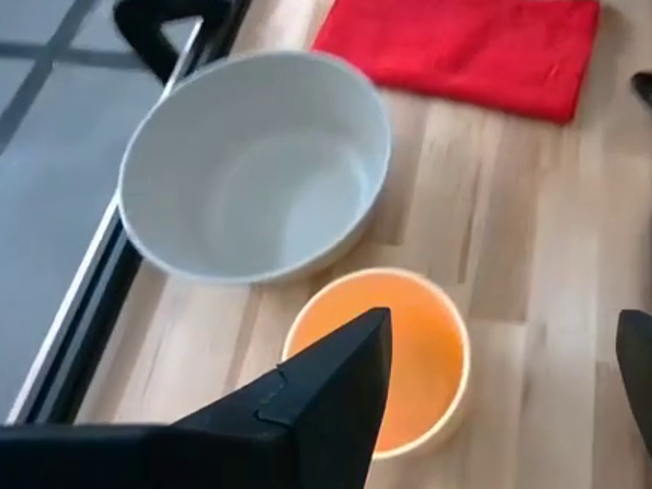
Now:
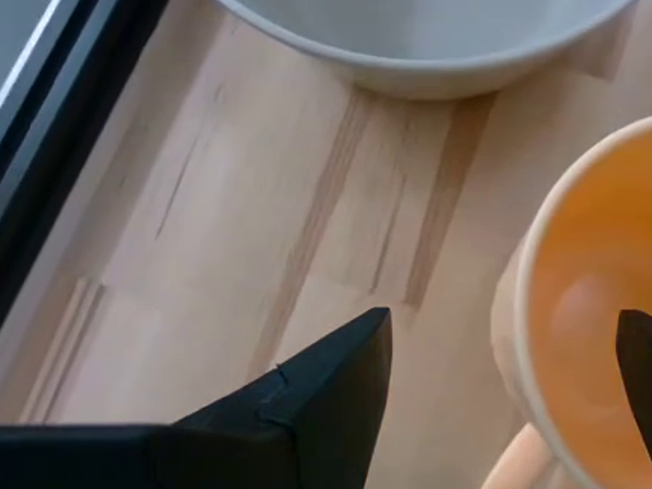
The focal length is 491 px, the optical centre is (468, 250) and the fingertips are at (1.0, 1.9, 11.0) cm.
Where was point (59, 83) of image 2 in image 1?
[86, 318]
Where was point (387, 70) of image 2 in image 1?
[267, 279]
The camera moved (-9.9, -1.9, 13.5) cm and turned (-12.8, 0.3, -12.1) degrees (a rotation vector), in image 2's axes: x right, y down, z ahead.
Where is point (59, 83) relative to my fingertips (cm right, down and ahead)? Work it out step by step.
Match in image 1: (86, 318)
Lens distortion: small
With the camera's turn undone = (86, 318) rotated by (12.8, -0.3, 12.1) degrees = (83, 125)
Disparity in y = 125 - 83 = 42 px
Pixels from centre = 125 - 250 = -125 px
Depth = (focal length · move down - pixels from centre · move ahead) / disparity = (491 · (-1.9) - (-125) · 13.5) / 42 = (-932.9 - (-1687.5)) / 42 = 754.6 / 42 = 18.0 cm
Right of the camera ≈ -15.2 cm
Down from the camera ≈ -6.2 cm
Offset = (right, down, depth) - fingertips = (-15.2, -6.2, 18.0) - (1.0, 1.9, 11.0) = (-16.2, -8.1, 7.0) cm
Is that point where the fingertips would close? no
